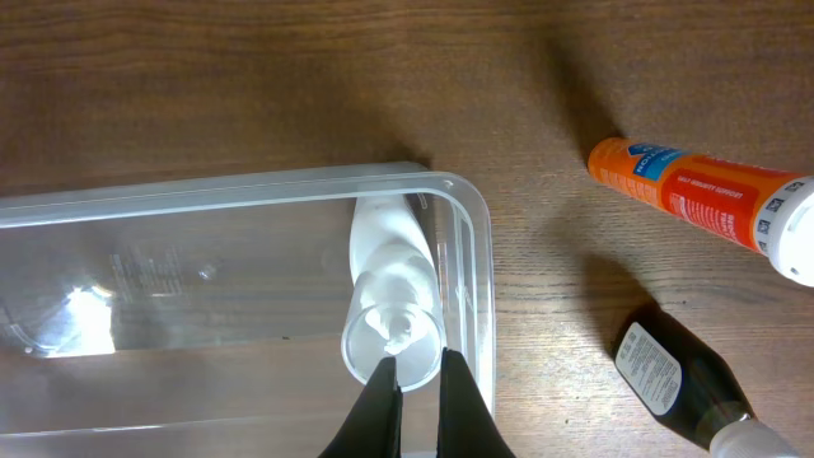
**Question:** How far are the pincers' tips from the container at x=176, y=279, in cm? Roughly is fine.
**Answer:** Roughly 23 cm.

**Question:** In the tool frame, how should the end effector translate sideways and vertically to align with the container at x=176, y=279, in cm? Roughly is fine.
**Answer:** Left: 15 cm, then down: 7 cm.

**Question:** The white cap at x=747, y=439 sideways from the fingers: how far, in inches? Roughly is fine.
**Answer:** Right: 6 in.

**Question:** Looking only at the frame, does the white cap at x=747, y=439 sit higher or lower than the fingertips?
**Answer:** Lower.

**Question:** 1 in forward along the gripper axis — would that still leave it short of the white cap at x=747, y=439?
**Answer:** Yes.

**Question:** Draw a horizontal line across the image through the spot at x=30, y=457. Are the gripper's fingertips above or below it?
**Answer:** Above.

